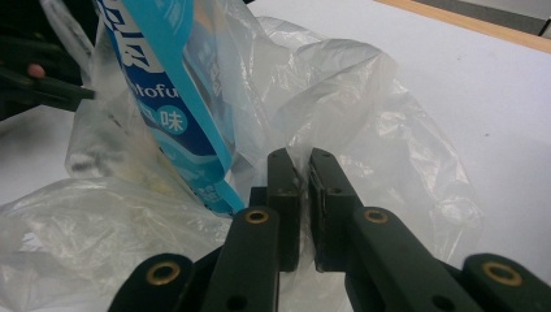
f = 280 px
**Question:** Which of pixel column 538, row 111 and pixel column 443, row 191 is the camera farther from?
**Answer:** Pixel column 538, row 111 lies farther out.

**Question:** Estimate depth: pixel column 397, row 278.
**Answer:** Around 2.0 inches.

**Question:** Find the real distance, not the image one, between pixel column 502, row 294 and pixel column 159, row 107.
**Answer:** Close to 5.0 inches.

